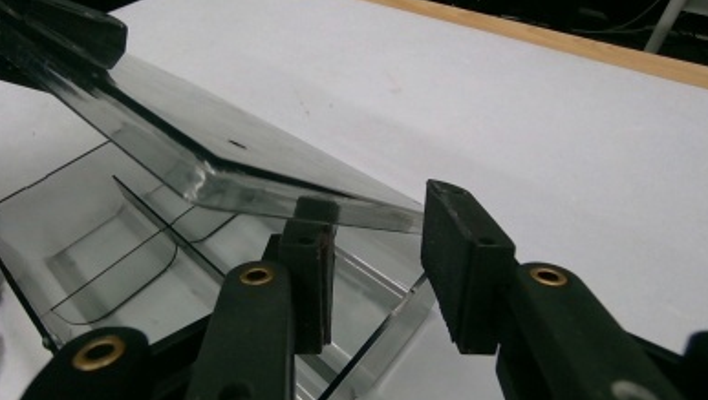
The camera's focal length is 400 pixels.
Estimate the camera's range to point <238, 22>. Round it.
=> 16 in.
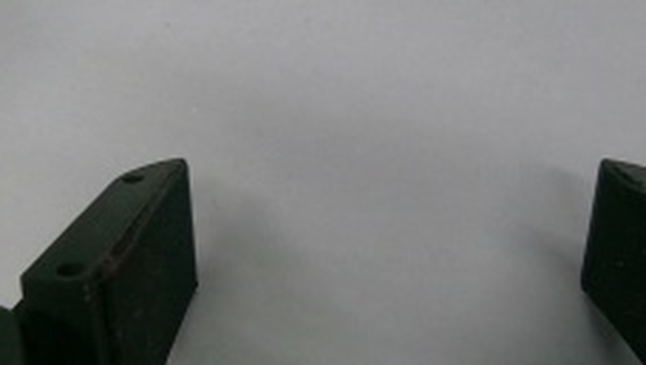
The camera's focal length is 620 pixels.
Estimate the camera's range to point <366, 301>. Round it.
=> 4 in.
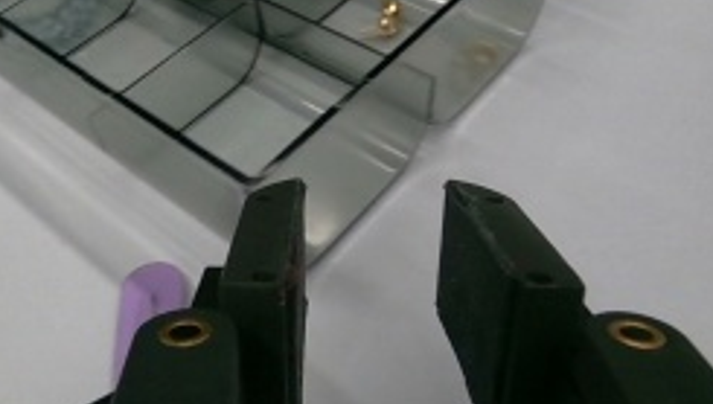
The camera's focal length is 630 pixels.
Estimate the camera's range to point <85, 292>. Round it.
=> 6 in.
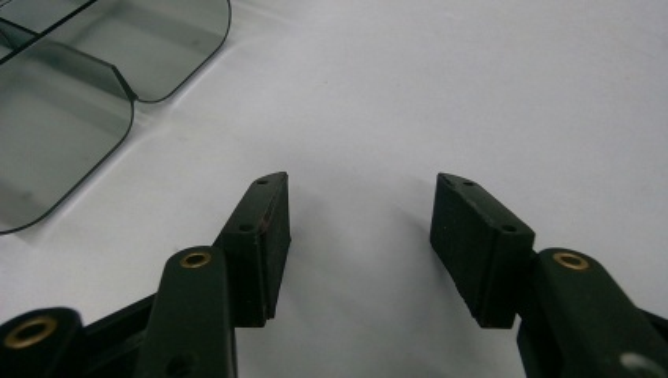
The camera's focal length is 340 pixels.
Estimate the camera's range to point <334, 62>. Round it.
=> 6 in.
